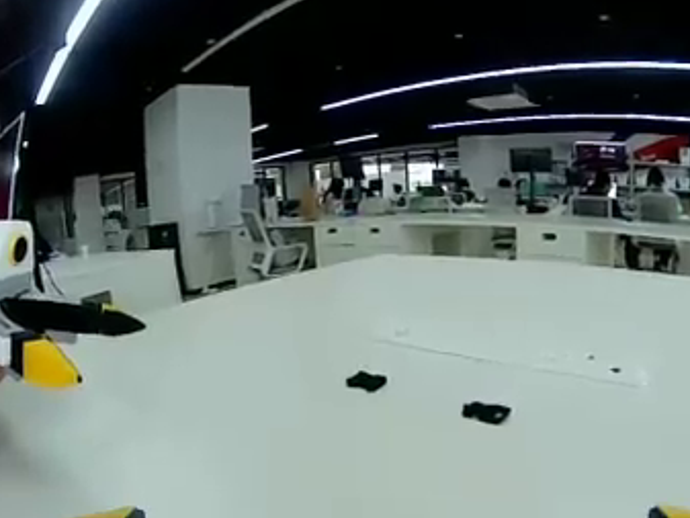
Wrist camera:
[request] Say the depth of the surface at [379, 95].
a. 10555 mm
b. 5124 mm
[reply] b
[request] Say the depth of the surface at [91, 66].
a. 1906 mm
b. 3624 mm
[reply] b
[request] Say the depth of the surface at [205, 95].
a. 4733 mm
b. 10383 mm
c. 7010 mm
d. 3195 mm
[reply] a
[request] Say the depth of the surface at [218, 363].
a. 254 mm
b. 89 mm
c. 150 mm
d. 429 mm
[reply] d
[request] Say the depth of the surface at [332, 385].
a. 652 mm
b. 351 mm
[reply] b
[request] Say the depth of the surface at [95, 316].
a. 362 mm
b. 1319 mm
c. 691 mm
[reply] a
